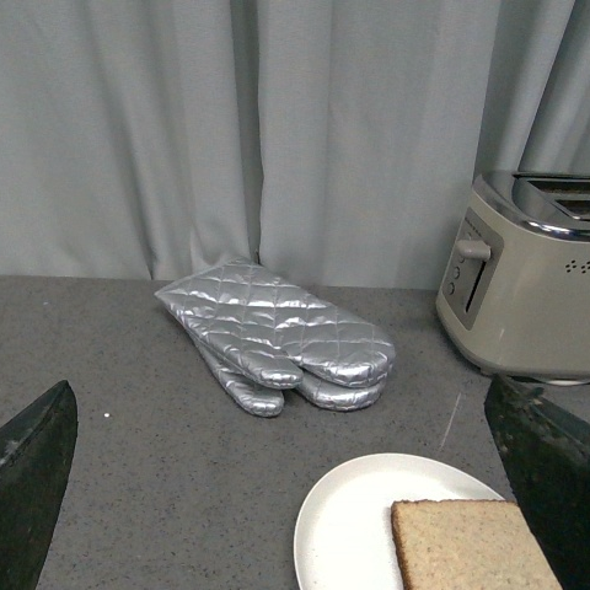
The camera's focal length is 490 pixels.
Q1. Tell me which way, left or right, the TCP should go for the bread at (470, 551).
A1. Right

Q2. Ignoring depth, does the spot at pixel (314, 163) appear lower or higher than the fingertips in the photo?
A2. Higher

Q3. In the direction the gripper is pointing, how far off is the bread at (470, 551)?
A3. 13.7 cm

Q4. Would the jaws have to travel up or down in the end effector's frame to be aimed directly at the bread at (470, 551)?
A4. Down

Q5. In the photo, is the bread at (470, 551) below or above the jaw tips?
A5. Below

